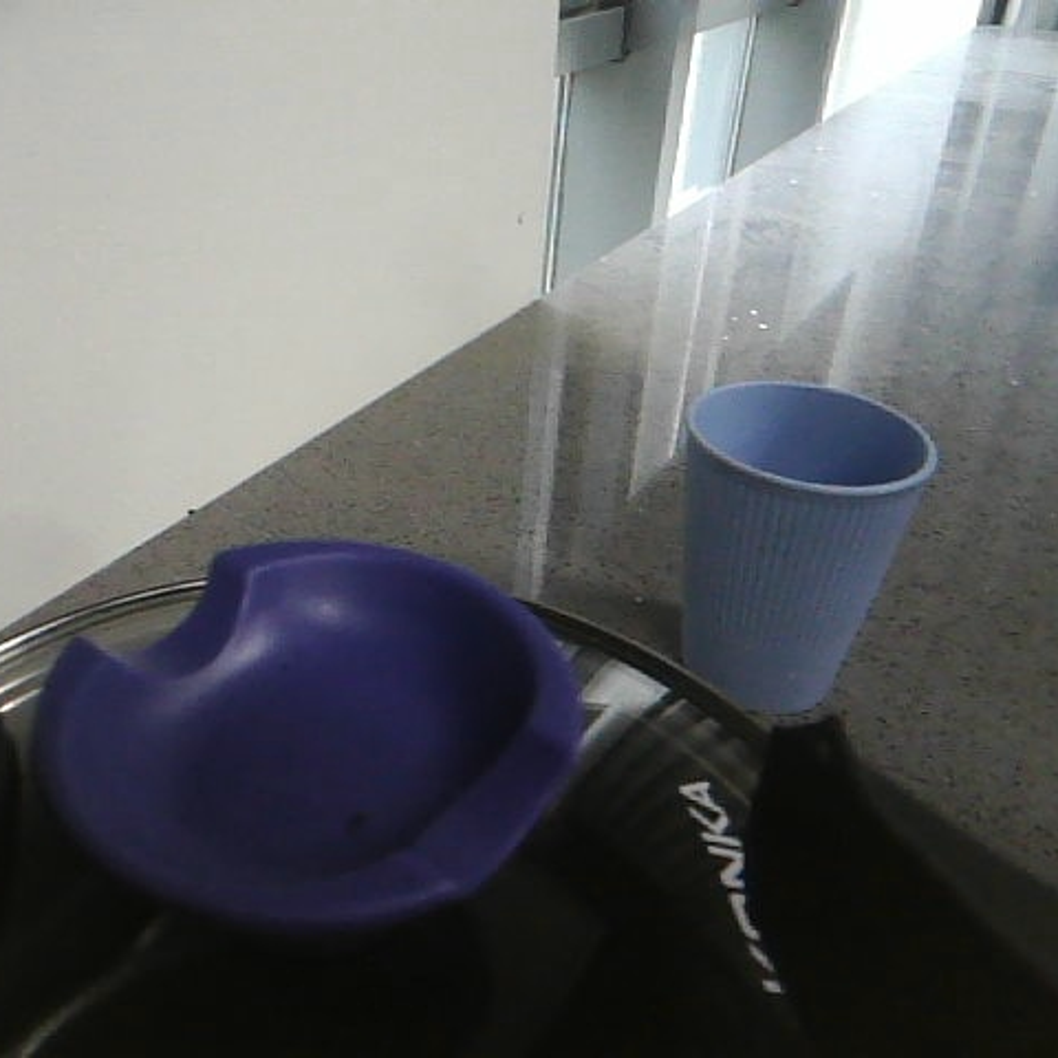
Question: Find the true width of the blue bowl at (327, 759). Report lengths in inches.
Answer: 2.4 inches.

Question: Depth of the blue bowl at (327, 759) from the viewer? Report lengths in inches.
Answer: 5.0 inches.

